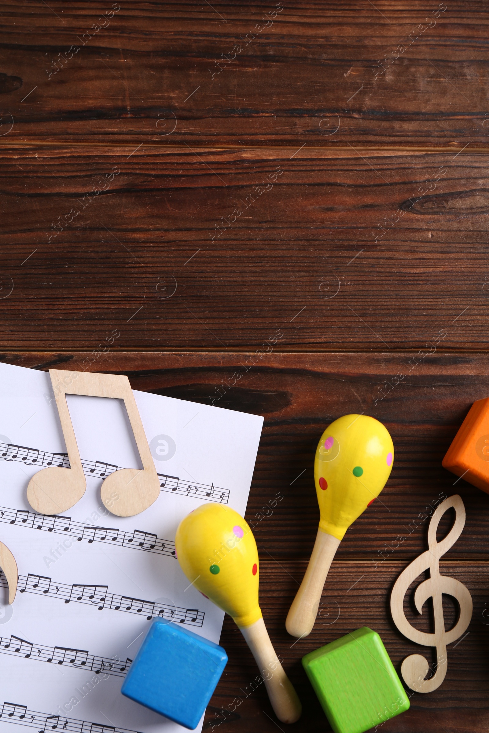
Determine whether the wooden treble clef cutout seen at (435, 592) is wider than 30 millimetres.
yes
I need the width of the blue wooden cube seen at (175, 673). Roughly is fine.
45 millimetres
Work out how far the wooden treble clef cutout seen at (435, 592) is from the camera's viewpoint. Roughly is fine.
343 millimetres
